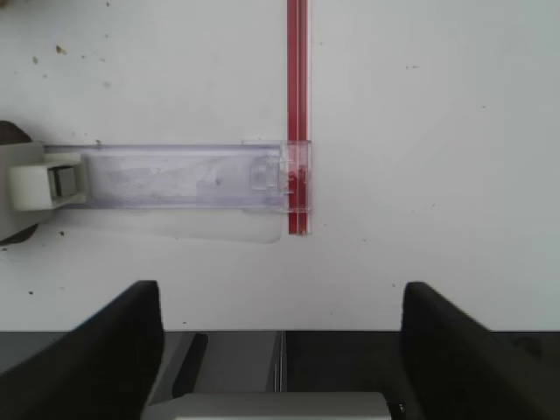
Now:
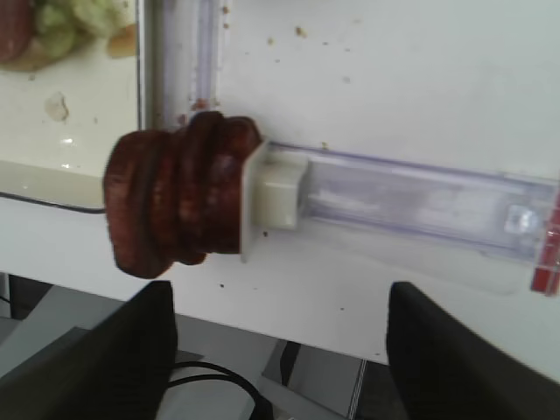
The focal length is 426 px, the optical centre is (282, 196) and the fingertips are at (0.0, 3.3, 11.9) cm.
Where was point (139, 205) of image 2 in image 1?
out of view
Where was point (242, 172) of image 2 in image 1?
out of view
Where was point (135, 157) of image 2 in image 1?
out of view
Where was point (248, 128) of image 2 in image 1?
[5, 127]
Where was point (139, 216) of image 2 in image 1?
out of view
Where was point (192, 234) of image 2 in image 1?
out of view
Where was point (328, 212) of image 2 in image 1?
[112, 200]
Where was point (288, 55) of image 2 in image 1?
[53, 70]
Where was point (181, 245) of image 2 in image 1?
out of view
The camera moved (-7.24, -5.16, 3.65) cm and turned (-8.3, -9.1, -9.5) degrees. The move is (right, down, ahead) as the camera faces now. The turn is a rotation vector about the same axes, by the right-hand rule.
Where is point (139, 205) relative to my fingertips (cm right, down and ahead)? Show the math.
Same point in image 1: out of view, so can't triangulate
Estimated depth ≈ 15.1 cm
Right of the camera = (x − centre x) × depth ÷ focal length = (139 − 282) × 15.1 ÷ 426 = -5.1 cm
Down from the camera = (y − centre y) × depth ÷ focal length = (205 − 196) × 15.1 ÷ 426 = 0.3 cm
Offset = (right, down, depth) − fingertips = (-5.1, 0.3, 15.1) − (0.0, 3.3, 11.9) = (-5.1, -3.0, 3.2) cm
Would the fingertips close on that exact spot? no
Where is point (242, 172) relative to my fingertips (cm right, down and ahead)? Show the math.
Same point in image 1: out of view, so can't triangulate
Estimated depth ≈ 15.1 cm
Right of the camera = (x − centre x) × depth ÷ focal length = (242 − 282) × 15.1 ÷ 426 = -1.4 cm
Down from the camera = (y − centre y) × depth ÷ focal length = (172 − 196) × 15.1 ÷ 426 = -0.9 cm
Offset = (right, down, depth) − fingertips = (-1.4, -0.9, 15.1) − (0.0, 3.3, 11.9) = (-1.4, -4.2, 3.2) cm
Would the fingertips close on that exact spot? no
